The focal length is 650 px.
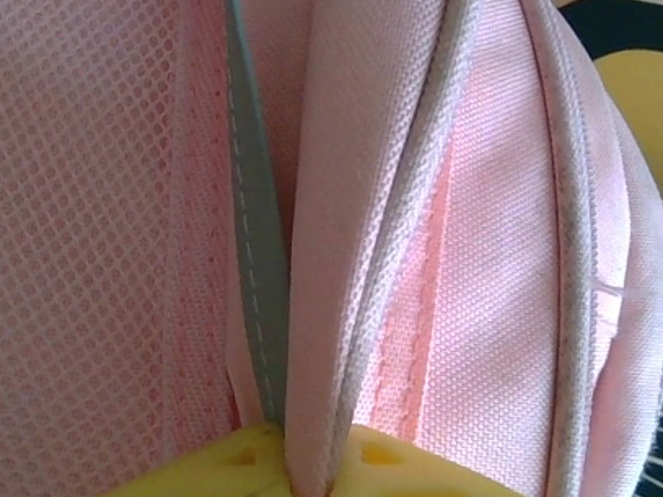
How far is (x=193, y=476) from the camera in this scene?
0.075m

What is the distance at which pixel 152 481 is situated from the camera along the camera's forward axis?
0.073m

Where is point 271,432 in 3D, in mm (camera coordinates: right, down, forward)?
(-8, 25, 87)

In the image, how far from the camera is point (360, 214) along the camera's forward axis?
0.291ft

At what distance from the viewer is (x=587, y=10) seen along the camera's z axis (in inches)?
25.32

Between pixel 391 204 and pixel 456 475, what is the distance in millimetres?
35

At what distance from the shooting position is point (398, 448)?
0.276ft

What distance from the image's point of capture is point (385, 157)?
3.53 inches

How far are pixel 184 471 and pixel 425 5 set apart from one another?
7.2 cm

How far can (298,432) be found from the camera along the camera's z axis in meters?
0.085

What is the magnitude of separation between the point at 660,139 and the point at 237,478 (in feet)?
2.151

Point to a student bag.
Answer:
(489,235)

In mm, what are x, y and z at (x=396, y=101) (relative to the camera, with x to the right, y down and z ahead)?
(9, -21, 91)

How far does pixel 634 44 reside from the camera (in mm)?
629
